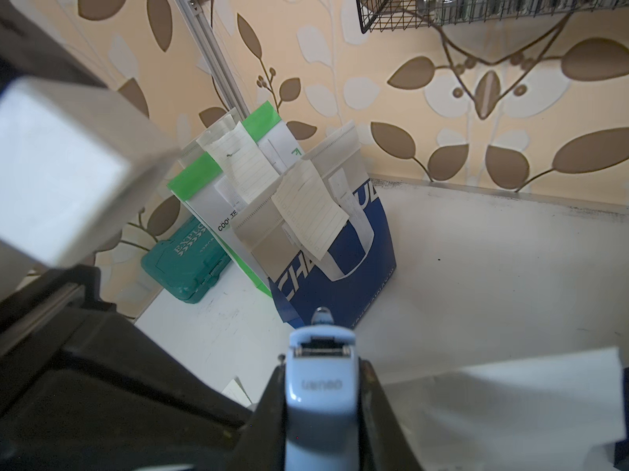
**So how far away from us is the surface at (337, 437) in this picture? In inches, please. Reply in plain English.**
I'd estimate 2.6 inches.

**what is distance between the surface at (407, 42) and the stapler at (319, 411)
In inches, please. Reply in plain English.**
20.2 inches or so.

**What's the camera depth reading for the surface at (102, 150)? In inches, please. Reply in plain English.**
Somewhere near 1.9 inches.

